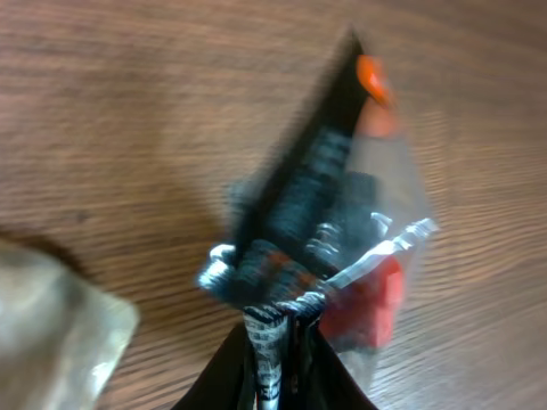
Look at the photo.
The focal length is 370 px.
Input: From the camera, how far is the surface at (x=309, y=163) (centimeters)? Return JSON.
Output: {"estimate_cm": 15.3}
Input: Please tell me the depth of the surface at (x=323, y=67) as seen from the camera. [centimeters] Return JSON.
Output: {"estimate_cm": 16.0}
Input: Which of these is closer to the viewer: the surface at (x=320, y=128) or the surface at (x=543, y=223)? Return JSON.
Output: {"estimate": "surface at (x=320, y=128)"}
Input: What distance separates the surface at (x=115, y=385) from the camera (centimeters)? Return JSON.
Output: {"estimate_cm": 11.6}
Input: How much distance lies between the surface at (x=532, y=42) and the surface at (x=115, y=385), point to point (centimeters)? Return JSON.
Output: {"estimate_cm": 31.8}
Input: Say whether the surface at (x=532, y=42) is located less than 20 cm from the camera that shot this. Return JSON.
Output: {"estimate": false}
Input: What depth does the camera see the surface at (x=452, y=211) at (centimeters)? Return JSON.
Output: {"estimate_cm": 20.4}
Input: how far between the surface at (x=543, y=223) and the surface at (x=320, y=128)
[centimeters] Return JSON.
Output: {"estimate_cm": 20.0}
